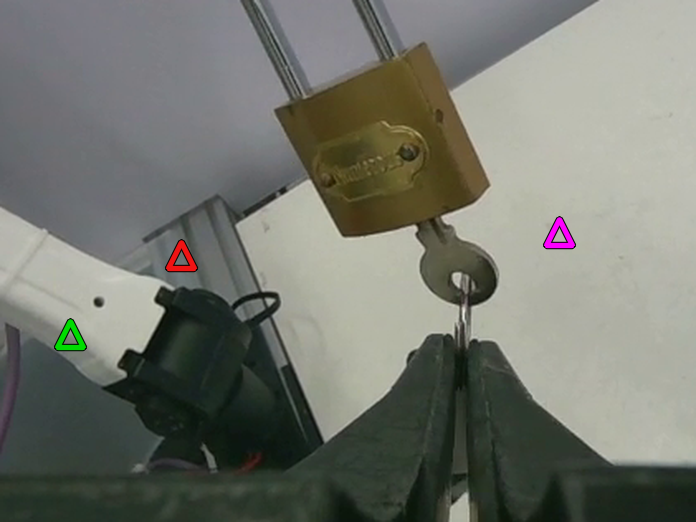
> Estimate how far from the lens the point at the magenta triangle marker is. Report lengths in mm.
~577 mm
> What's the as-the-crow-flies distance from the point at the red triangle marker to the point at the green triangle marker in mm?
~305 mm
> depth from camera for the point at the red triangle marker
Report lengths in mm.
~764 mm
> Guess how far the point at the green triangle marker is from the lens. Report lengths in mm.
~463 mm
